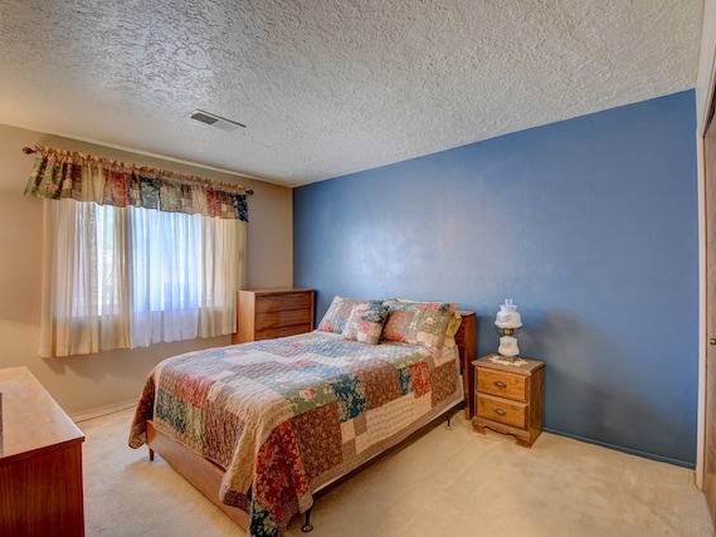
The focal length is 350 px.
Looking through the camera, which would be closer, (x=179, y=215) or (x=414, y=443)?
(x=414, y=443)

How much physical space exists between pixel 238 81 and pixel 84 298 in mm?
2430

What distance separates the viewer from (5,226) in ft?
9.62

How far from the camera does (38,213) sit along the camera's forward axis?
307 cm

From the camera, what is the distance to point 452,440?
8.85 ft

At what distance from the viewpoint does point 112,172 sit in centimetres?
333

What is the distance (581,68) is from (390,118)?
1277mm

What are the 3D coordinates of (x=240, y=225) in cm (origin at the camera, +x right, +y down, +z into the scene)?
(-142, -52, 436)

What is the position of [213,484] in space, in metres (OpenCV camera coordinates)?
(-0.77, 1.16, 1.91)

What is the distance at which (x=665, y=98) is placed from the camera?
93.7 inches

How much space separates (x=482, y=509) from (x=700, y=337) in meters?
1.68

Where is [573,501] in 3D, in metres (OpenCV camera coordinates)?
(1.21, 1.30, 1.96)

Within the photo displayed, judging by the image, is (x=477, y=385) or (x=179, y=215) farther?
(x=179, y=215)

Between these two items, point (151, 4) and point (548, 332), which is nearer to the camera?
point (151, 4)

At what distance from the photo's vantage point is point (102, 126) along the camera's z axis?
116 inches

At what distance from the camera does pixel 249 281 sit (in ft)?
15.0

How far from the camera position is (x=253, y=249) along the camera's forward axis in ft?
15.2

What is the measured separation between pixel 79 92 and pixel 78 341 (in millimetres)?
2083

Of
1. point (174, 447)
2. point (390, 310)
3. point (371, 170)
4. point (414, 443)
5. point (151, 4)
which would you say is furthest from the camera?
point (371, 170)

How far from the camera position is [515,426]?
2.63m

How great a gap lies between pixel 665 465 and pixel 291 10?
347cm

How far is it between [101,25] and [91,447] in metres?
2.77

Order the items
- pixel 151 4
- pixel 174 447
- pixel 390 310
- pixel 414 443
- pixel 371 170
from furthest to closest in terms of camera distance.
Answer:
pixel 371 170
pixel 390 310
pixel 414 443
pixel 174 447
pixel 151 4
